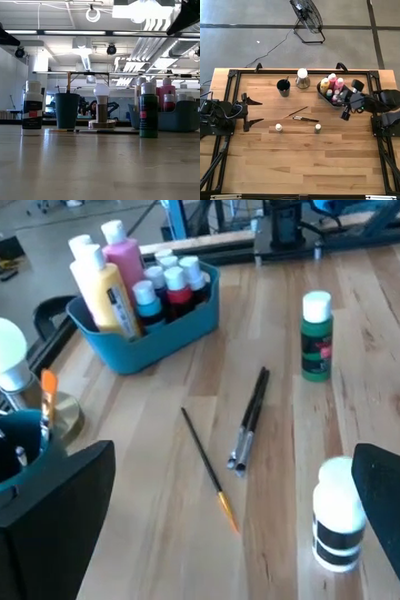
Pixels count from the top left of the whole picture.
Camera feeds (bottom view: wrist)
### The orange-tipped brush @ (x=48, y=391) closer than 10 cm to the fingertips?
no

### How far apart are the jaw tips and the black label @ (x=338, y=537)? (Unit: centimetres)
15.4 cm

